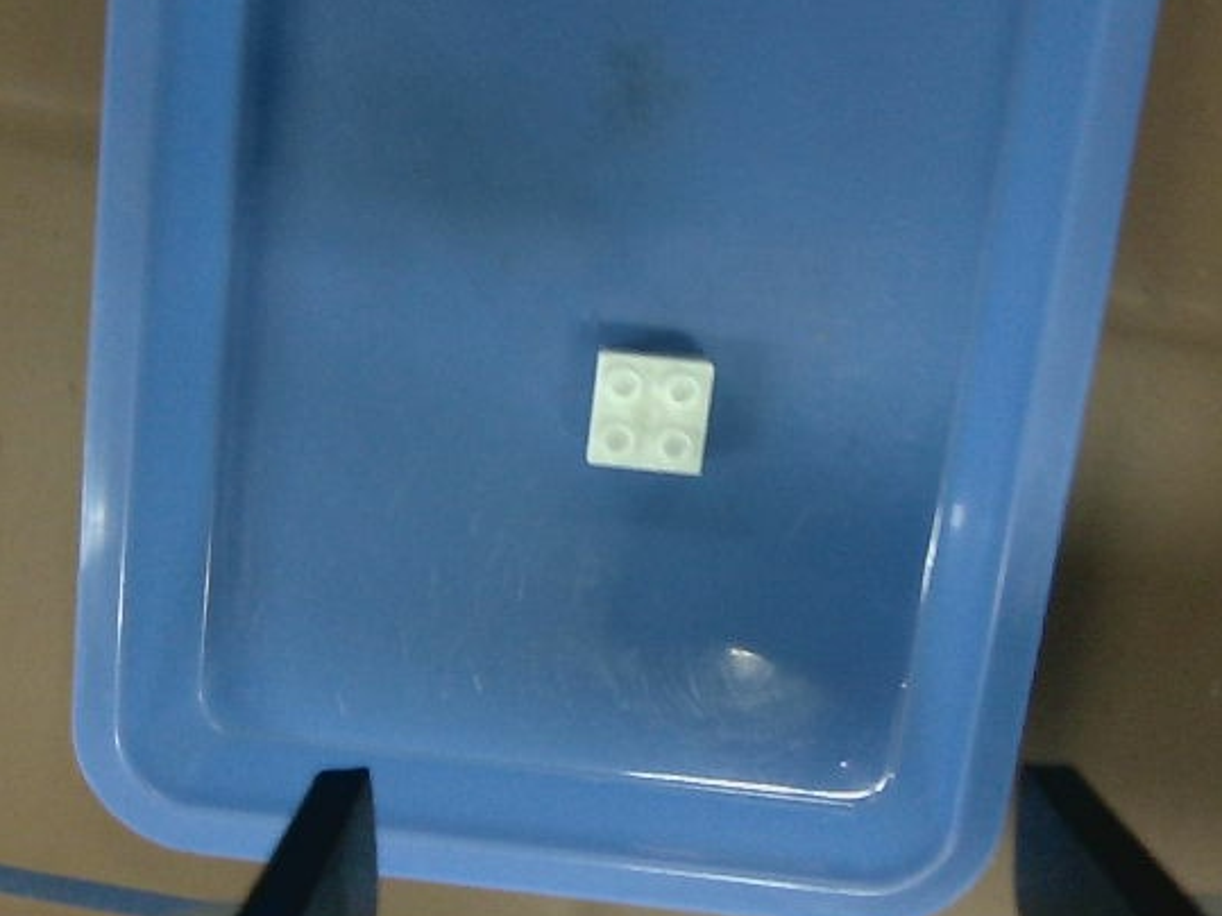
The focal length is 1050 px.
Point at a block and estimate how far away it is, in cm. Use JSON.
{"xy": [649, 397], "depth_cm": 29.2}
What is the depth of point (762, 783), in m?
0.330
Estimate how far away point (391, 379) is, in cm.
31.3
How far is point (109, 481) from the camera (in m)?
0.285
